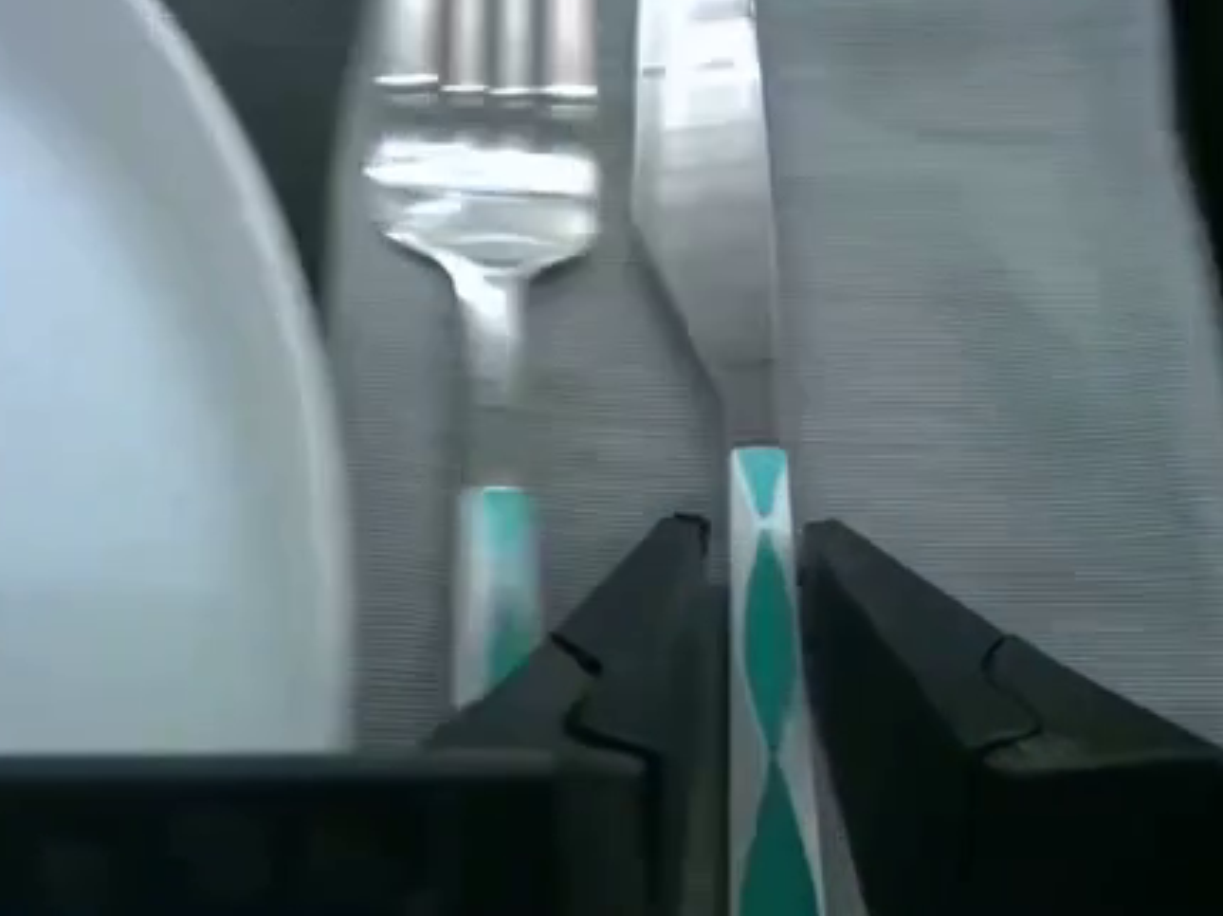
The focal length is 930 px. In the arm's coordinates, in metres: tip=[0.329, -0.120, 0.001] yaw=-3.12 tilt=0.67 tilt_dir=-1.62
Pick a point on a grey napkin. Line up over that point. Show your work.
Grey napkin: at (999, 274)
Going straight down, the gripper lands at: (770, 571)
Offset right in the picture ≈ 0.035 m
Offset up in the picture ≈ 0.043 m
Picture right, in the arm's axes = (cos(yaw), sin(yaw)) = (cos(-3.12), sin(-3.12)) = (-1.000, -0.022)
Picture up, in the arm's axes = (-sin(yaw), cos(yaw)) = (0.022, -1.000)
Move = offset right · picture right + offset up · picture up = 0.035 · (-1.000, -0.022) + 0.043 · (0.022, -1.000) = (-0.034, -0.044) m
Target = tip + move = (0.329, -0.120) + (-0.034, -0.044) = (0.295, -0.164) m
Distance to move = √((-0.034)² + (-0.044)²) = 0.056 m
Lined up already (within 0.02 m)? 0.056 ≥ 0.02, so no
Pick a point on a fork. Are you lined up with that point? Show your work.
Fork: at (476, 217)
Going straight down, the gripper lands at: (770, 571)
Offset right in the picture ≈ -0.037 m
Offset up in the picture ≈ 0.046 m
Picture right, in the arm's axes = (cos(yaw), sin(yaw)) = (cos(-3.12), sin(-3.12)) = (-1.000, -0.022)
Picture up, in the arm's axes = (-sin(yaw), cos(yaw)) = (0.022, -1.000)
Move = offset right · picture right + offset up · picture up = -0.037 · (-1.000, -0.022) + 0.046 · (0.022, -1.000) = (0.038, -0.045) m
Target = tip + move = (0.329, -0.120) + (0.038, -0.045) = (0.367, -0.165) m
Distance to move = √(0.038² + (-0.045)²) = 0.059 m
Lined up (within 0.02 m)? 0.059 ≥ 0.02, so no
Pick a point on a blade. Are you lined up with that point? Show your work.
Blade: at (695, 103)
Going straight down, the gripper lands at: (770, 571)
Offset right in the picture ≈ -0.009 m
Offset up in the picture ≈ 0.062 m
Picture right, in the arm's axes = (cos(yaw), sin(yaw)) = (cos(-3.12), sin(-3.12)) = (-1.000, -0.022)
Picture up, in the arm's axes = (-sin(yaw), cos(yaw)) = (0.022, -1.000)
Move = offset right · picture right + offset up · picture up = -0.009 · (-1.000, -0.022) + 0.062 · (0.022, -1.000) = (0.010, -0.062) m
Target = tip + move = (0.329, -0.120) + (0.010, -0.062) = (0.339, -0.182) m
Distance to move = √(0.010² + (-0.062)²) = 0.063 m
Lined up (within 0.02 m)? 0.063 ≥ 0.02, so no
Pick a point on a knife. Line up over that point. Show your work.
Knife: at (703, 217)
Going straight down, the gripper lands at: (770, 571)
Offset right in the picture ≈ -0.008 m
Offset up in the picture ≈ 0.046 m
Picture right, in the arm's axes = (cos(yaw), sin(yaw)) = (cos(-3.12), sin(-3.12)) = (-1.000, -0.022)
Picture up, in the arm's axes = (-sin(yaw), cos(yaw)) = (0.022, -1.000)
Move = offset right · picture right + offset up · picture up = -0.008 · (-1.000, -0.022) + 0.046 · (0.022, -1.000) = (0.009, -0.046) m
Target = tip + move = (0.329, -0.120) + (0.009, -0.046) = (0.338, -0.166) m
Distance to move = √(0.009² + (-0.046)²) = 0.047 m
Lined up already (within 0.02 m)? 0.047 ≥ 0.02, so no
